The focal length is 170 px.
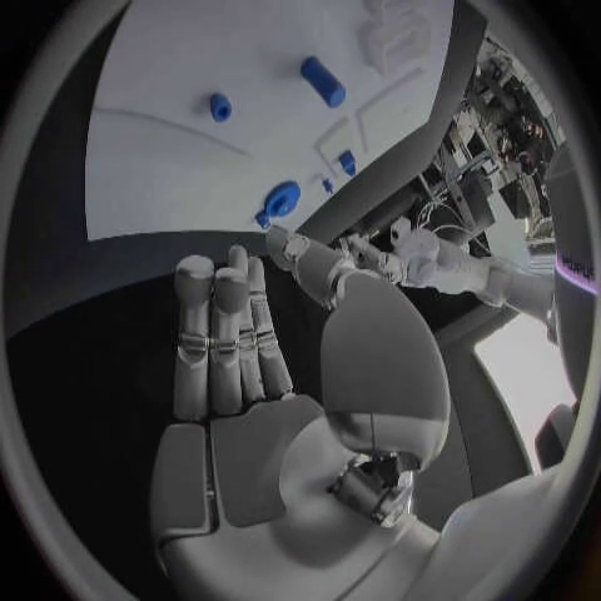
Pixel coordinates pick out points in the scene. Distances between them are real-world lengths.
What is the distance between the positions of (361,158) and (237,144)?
0.238 metres

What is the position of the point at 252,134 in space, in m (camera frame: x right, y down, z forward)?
(-0.043, -0.127, 0.129)

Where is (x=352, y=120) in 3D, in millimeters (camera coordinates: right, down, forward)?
(73, -186, 164)

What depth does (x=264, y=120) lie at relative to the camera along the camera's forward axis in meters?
0.122

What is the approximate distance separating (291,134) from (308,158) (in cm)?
5.6

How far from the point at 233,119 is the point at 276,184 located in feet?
0.384

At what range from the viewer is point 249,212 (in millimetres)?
242

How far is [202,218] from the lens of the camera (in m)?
0.188

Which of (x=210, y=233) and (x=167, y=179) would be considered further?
(x=210, y=233)

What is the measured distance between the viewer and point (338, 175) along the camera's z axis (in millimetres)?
282

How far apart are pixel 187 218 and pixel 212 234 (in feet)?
0.212

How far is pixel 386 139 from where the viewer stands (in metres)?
0.230

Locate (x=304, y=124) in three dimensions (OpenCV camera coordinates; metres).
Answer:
(0.009, -0.154, 0.146)

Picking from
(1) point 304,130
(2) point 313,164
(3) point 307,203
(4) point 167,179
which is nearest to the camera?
(4) point 167,179

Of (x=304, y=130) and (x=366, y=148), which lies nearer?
(x=304, y=130)

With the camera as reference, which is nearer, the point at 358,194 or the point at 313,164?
the point at 313,164

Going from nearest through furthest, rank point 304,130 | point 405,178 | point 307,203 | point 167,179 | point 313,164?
point 167,179, point 304,130, point 313,164, point 307,203, point 405,178

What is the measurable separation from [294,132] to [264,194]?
0.091 m

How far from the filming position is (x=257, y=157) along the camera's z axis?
0.158 meters

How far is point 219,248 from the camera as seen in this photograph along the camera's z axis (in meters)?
0.281

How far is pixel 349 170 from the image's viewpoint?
25.1cm

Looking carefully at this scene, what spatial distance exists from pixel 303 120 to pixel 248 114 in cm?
6.4

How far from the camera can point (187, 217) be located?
0.551 feet
